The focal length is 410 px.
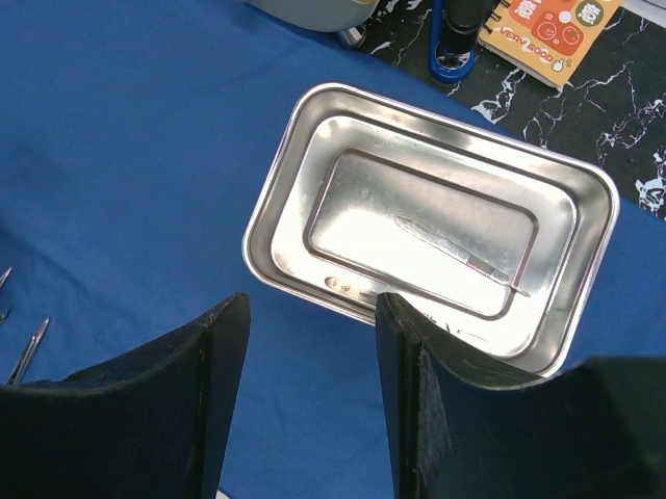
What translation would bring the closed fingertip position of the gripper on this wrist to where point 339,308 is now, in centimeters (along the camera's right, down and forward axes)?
(1.2, 2.3, 14.9)

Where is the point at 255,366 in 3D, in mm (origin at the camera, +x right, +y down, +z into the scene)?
(-65, 94, 338)

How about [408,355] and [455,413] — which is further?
[408,355]

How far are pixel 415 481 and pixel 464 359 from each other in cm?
3.0

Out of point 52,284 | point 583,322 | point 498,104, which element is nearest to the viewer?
point 583,322

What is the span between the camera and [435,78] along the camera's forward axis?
343mm

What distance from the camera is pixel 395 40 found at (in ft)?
1.148

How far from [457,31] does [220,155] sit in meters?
0.211

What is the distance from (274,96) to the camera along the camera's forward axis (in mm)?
352

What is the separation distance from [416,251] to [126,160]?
268 millimetres

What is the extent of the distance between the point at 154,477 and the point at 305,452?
0.286 m

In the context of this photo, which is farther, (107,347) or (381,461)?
(107,347)

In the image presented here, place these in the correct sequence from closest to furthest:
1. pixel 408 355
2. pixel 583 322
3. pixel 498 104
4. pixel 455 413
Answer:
pixel 455 413, pixel 408 355, pixel 583 322, pixel 498 104

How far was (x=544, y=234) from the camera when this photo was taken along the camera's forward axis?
0.321 metres

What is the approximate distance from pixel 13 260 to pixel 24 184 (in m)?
0.071

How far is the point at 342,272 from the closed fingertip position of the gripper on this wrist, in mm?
189

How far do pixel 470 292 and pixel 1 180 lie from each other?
1.417 ft

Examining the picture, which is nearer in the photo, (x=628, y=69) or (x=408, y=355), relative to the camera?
(x=408, y=355)

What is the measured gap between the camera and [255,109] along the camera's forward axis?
1.159 feet

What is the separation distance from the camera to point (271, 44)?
1.157 feet

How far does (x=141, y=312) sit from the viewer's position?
0.353 metres

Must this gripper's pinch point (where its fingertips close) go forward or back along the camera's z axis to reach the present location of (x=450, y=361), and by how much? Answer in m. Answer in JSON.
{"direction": "back", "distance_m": 0.068}

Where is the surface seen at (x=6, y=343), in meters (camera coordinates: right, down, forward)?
(-0.296, 0.082, 0.367)

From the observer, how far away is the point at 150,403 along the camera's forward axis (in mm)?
64

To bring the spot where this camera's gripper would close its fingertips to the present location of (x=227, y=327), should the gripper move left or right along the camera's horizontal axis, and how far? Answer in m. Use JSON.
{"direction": "left", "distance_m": 0.021}

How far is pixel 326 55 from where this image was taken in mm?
346

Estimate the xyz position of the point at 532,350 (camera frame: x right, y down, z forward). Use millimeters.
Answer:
(152, 75, 311)
